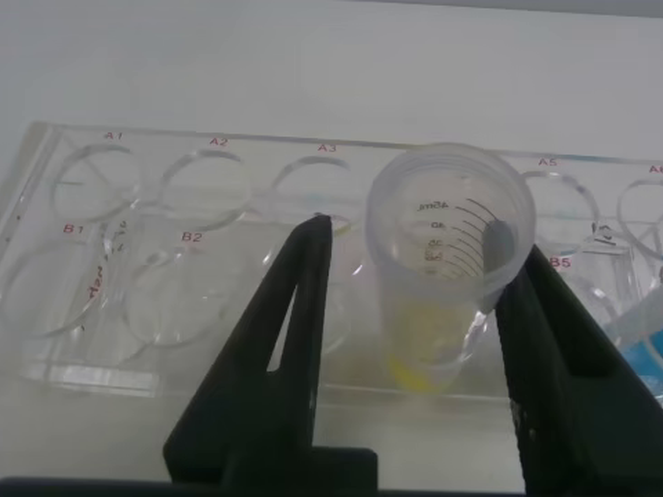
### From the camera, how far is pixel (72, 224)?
0.222 meters

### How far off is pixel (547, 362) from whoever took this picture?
0.086 meters

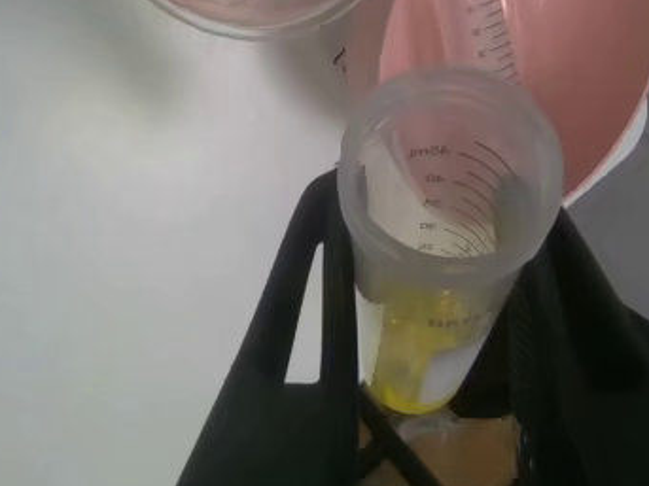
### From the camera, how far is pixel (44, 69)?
0.225 meters

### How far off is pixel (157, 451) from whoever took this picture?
0.335 meters

